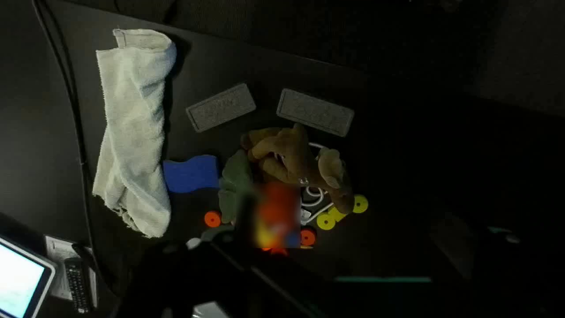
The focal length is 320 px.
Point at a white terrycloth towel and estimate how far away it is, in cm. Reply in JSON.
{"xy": [136, 64], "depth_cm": 55.5}
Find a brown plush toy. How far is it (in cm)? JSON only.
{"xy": [301, 171], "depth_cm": 54.5}
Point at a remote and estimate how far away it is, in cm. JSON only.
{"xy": [73, 263], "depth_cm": 76.1}
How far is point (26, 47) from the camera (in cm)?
62.3
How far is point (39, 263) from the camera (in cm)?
76.4
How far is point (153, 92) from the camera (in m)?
0.582
